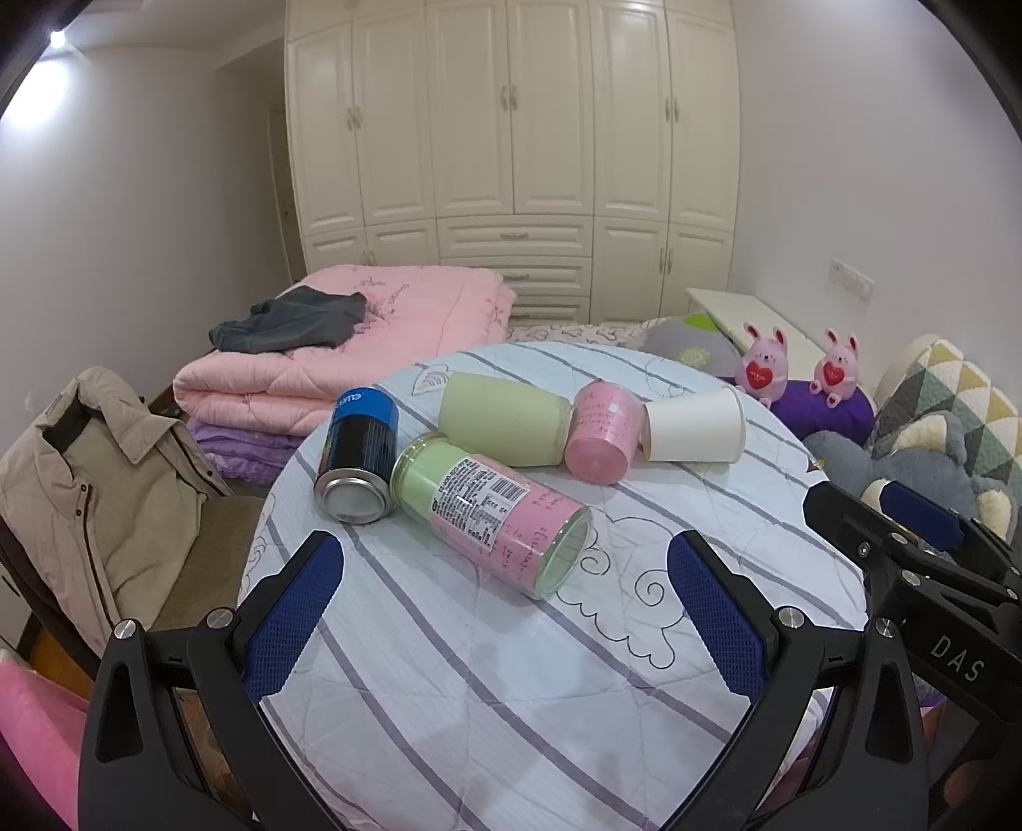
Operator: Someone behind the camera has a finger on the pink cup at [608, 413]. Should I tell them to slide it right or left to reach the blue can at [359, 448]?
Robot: left
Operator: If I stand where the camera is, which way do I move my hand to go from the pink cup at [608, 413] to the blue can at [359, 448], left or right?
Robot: left
